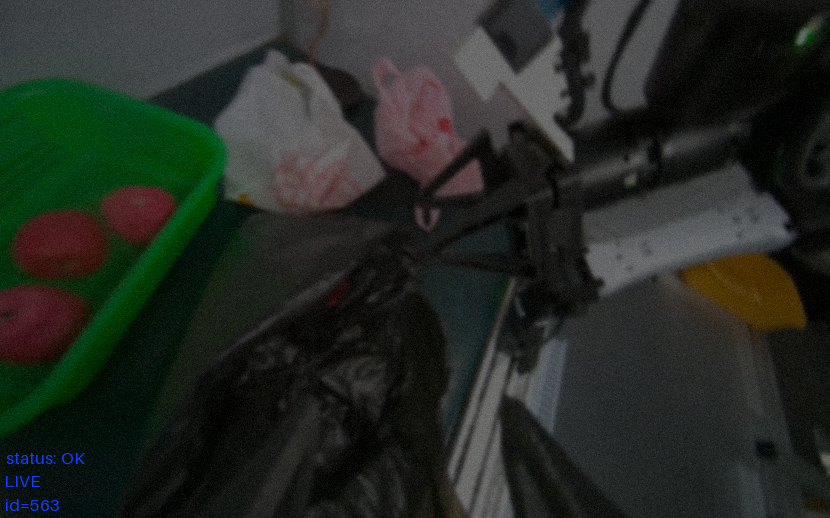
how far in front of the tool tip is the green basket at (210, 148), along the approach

347 millimetres

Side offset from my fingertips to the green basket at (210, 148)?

left by 271 millimetres

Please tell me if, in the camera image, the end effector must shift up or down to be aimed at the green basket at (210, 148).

up

